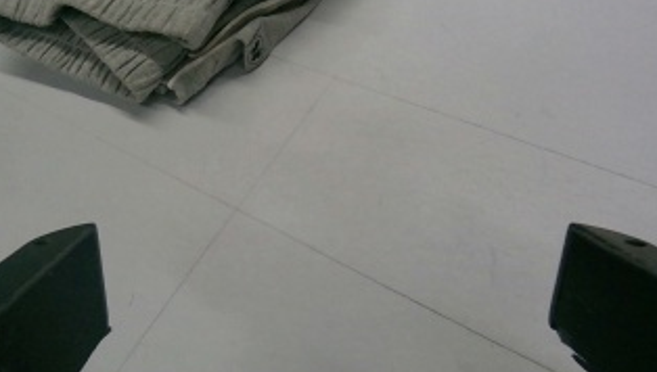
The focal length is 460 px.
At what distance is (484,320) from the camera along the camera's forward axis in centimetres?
17.7

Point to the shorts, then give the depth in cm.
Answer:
(157, 11), 22.4 cm

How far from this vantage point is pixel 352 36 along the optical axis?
267 mm

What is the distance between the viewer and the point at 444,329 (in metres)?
0.18

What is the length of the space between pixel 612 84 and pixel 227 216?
0.20 meters

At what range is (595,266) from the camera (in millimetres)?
86

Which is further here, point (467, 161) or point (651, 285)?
point (467, 161)

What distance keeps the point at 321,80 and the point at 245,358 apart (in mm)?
150

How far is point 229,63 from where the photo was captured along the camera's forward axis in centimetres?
25.1

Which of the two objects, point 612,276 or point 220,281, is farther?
point 220,281

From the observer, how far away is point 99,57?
0.24 m

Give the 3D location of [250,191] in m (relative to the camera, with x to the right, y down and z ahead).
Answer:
(-0.038, 0.003, 0.216)

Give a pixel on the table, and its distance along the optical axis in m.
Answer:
(386, 306), 0.182 m

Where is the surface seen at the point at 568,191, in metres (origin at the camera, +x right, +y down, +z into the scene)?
(0.102, 0.003, 0.205)

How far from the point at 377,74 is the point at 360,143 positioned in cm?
4.6

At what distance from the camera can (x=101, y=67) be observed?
0.804 ft

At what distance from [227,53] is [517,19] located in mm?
160

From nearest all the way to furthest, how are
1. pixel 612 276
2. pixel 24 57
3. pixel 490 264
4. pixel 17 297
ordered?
pixel 17 297 → pixel 612 276 → pixel 490 264 → pixel 24 57

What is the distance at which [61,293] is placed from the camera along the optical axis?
0.07m
